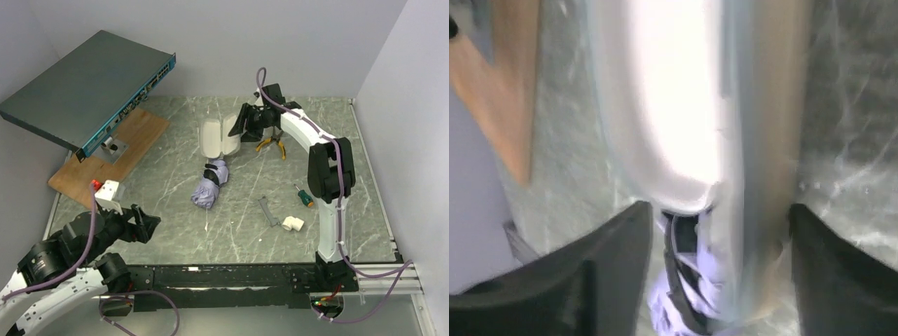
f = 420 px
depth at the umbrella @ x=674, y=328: 0.32 m
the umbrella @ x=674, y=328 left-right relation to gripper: left
